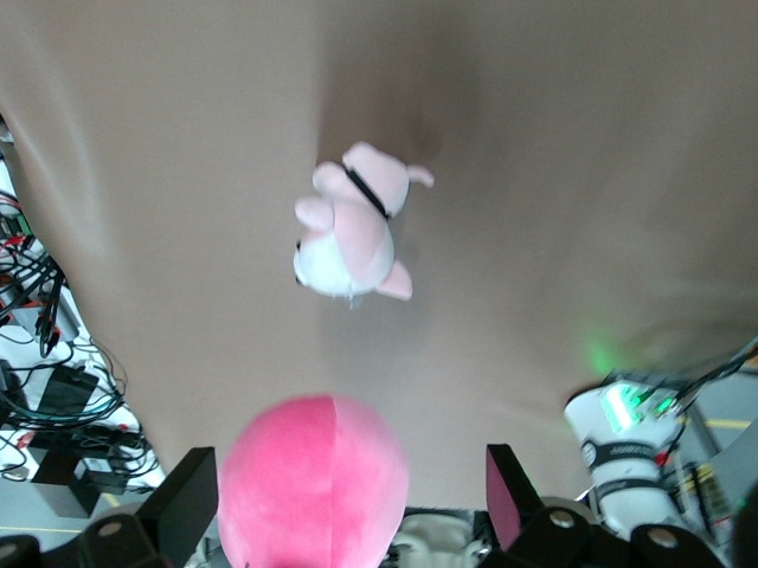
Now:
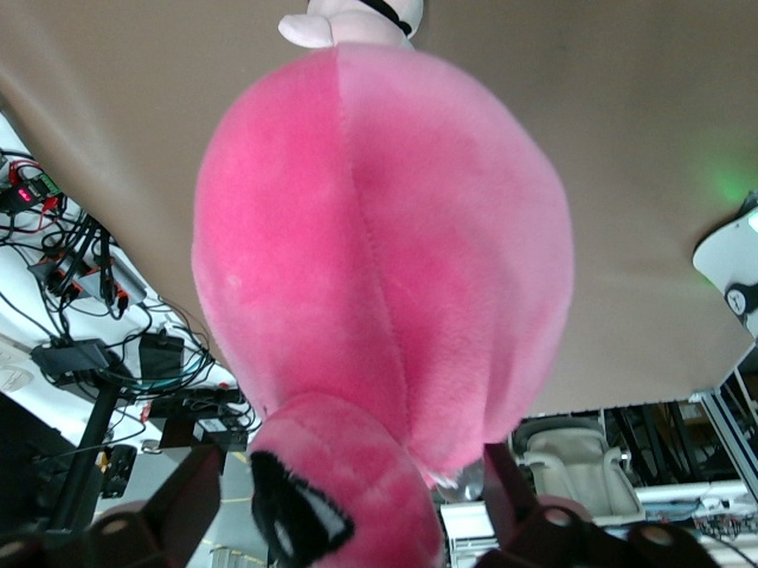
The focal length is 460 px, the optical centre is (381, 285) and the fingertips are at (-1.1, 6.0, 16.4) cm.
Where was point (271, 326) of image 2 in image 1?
[275, 534]
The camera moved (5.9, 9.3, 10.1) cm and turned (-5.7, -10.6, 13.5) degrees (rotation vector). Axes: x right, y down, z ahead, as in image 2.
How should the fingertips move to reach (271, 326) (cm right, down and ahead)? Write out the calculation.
Match in image 1: (275, 534)
Lens distortion: small
Without the rotation = (275, 534) rotated by (5.7, 10.6, -13.5) degrees = (416, 482)
Disparity in y = 482 - 326 = 156 px
Pixels from centre = 482 - 285 = 197 px
Depth = (focal length * move down - pixels from centre * move ahead) / disparity = (460 * 9.3 - 197 * 10.1) / 156 = (4278 - 1989.7) / 156 = 2288.3 / 156 = 14.7 cm
Right of the camera = (x - centre x) * depth / focal length = (271 - 381) * 14.7 / 460 = -3.5 cm
Down from the camera = (y - centre y) * depth / focal length = (326 - 285) * 14.7 / 460 = 1.3 cm
Offset = (right, down, depth) - fingertips = (-3.5, 1.3, 14.7) - (-1.1, 6.0, 16.4) = (-2.4, -4.7, -1.7) cm
Between the fingers? no
